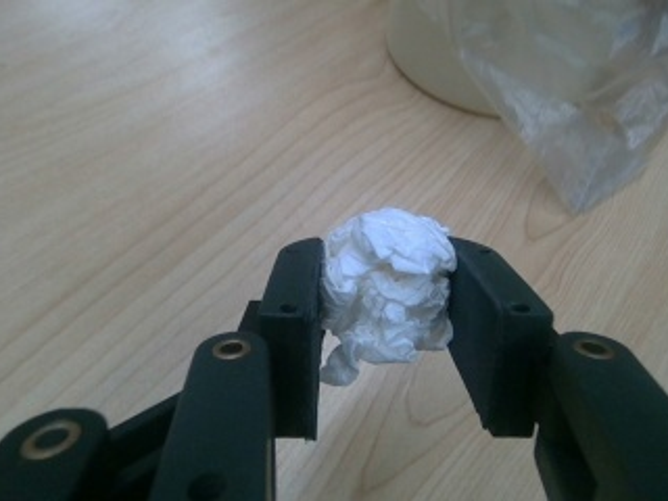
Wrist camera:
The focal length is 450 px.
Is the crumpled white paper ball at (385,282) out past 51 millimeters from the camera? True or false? true
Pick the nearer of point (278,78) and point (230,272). Looks like point (230,272).
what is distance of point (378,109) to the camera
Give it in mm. Depth: 245 millimeters.
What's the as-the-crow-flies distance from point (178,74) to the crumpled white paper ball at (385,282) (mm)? About 215 millimeters apart.
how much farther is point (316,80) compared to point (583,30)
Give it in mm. About 65 millimeters further away.
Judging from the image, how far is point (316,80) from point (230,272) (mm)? Around 130 millimeters, point to point.
